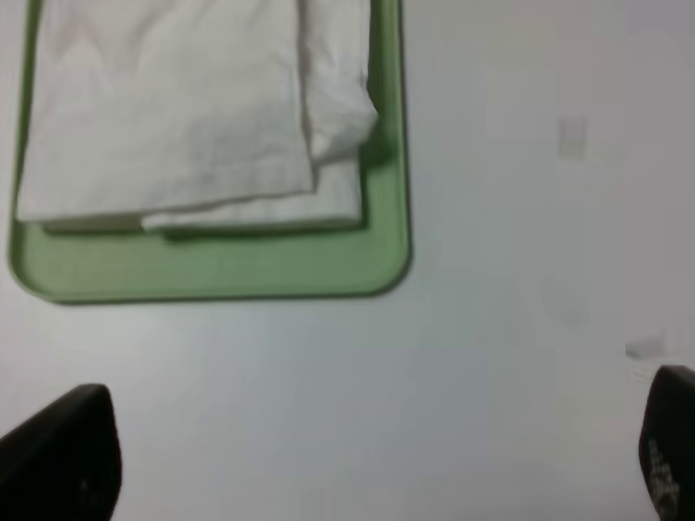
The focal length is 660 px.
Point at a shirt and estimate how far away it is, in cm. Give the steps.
Pixel: (186, 109)
Opposite edges: (33, 110), (302, 110)
Size in the image = 302 - 33 = 269 px
Physical size: about 18.7 cm
Distance = focal length * physical size / size in the image = 660 * 18.7 / 269 = 45.9 cm
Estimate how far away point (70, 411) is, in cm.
10.8
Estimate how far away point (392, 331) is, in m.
0.426
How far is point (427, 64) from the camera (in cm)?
45.8
